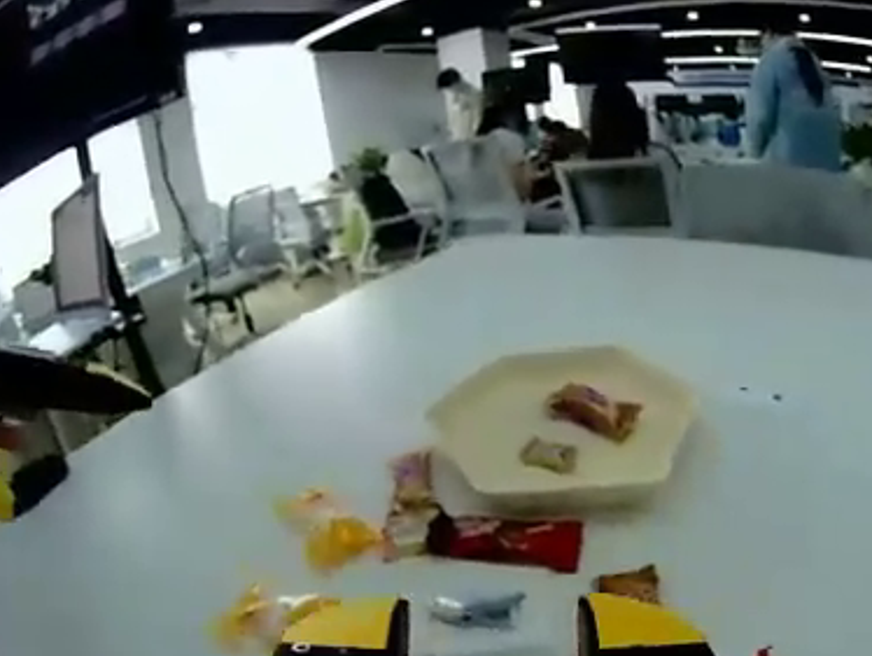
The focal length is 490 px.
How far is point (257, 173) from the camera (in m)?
4.53
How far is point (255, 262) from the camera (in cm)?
259.2
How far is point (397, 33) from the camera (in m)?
5.28
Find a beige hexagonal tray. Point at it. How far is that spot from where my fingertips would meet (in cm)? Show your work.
Where the fingertips would meet: pixel (537, 570), depth ≈ 12.8 cm
Beige hexagonal tray: pixel (490, 414), depth ≈ 43.3 cm
Ahead = object depth − fingertip depth = 43.3 − 12.8 = 30.5 cm
Right of the fingertips ≈ -1.6 cm
Down from the fingertips ≈ -1.5 cm
Distance = √(ahead² + right² + down²) = √(30.5² + (-1.6)² + (-1.5)²) = 30.6 cm
